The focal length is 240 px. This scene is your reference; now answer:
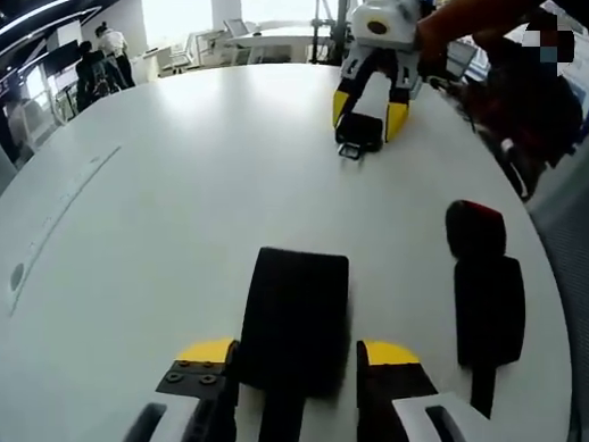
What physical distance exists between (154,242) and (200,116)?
22.8cm

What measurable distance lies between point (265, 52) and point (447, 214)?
7.840 feet

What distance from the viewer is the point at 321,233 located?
0.171 meters

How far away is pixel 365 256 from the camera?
15.8cm

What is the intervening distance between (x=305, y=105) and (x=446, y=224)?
25.6 cm

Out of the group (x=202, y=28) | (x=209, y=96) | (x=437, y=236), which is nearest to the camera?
(x=437, y=236)

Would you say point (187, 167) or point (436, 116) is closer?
point (187, 167)

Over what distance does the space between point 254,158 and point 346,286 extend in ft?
0.545

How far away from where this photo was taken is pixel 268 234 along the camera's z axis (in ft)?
0.561

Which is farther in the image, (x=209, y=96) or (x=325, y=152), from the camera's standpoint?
(x=209, y=96)

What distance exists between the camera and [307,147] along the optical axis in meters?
0.245

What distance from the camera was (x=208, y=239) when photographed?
16.9 centimetres

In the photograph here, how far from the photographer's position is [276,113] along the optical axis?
0.306 meters

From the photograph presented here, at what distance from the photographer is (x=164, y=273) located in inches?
5.88

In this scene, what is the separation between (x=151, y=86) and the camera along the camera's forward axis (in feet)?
1.675

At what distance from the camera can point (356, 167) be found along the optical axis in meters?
0.222

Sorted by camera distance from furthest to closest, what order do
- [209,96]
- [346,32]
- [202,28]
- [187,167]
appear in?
1. [202,28]
2. [346,32]
3. [209,96]
4. [187,167]

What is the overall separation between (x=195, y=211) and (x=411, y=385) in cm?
18.7

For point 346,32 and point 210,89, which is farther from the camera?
point 346,32

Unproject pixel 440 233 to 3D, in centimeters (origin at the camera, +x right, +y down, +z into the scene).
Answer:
(11.8, 1.0, 16.9)

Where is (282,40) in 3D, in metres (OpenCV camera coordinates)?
(-0.087, -1.346, 1.422)

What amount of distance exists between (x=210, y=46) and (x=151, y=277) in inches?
168.41

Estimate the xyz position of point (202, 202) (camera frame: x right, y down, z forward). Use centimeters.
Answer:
(-7.7, -1.6, 19.3)
